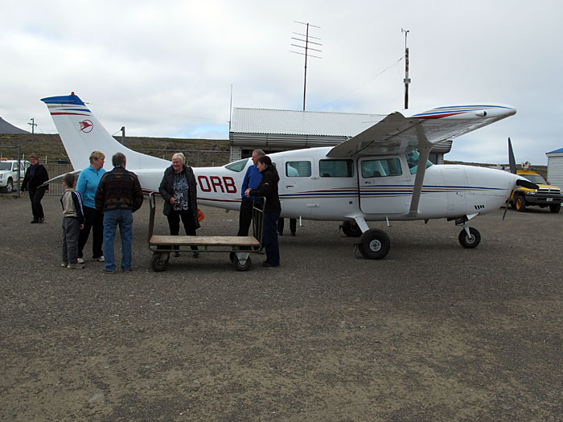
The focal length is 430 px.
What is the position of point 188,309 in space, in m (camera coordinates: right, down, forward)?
(-1.03, 1.10, 4.81)

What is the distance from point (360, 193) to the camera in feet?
29.2

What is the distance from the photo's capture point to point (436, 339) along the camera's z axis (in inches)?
163

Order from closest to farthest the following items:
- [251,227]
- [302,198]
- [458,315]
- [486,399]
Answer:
[486,399] → [458,315] → [302,198] → [251,227]

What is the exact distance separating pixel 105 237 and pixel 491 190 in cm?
750

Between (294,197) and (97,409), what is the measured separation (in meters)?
6.55

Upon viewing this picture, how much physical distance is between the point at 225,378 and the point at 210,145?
60699 mm

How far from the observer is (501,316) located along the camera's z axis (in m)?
4.86

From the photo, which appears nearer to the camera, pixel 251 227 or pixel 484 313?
pixel 484 313

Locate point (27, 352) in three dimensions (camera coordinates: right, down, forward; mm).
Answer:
(-2107, 1175, 3605)

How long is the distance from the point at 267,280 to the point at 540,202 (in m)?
17.1

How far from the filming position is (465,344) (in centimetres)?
404

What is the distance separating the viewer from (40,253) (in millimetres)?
7664

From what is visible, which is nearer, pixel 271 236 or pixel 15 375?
pixel 15 375

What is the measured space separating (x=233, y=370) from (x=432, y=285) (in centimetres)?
376

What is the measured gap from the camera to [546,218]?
1662 cm

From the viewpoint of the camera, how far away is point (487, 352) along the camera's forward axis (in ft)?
12.6

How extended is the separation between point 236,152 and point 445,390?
55.1 feet

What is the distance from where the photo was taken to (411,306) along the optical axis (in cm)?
515

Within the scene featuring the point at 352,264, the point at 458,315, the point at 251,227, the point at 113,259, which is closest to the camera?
the point at 458,315

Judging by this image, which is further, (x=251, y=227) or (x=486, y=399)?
(x=251, y=227)

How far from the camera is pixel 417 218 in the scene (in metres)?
8.94

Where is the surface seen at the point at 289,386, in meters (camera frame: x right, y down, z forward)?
(0.06, 1.28, 3.16)
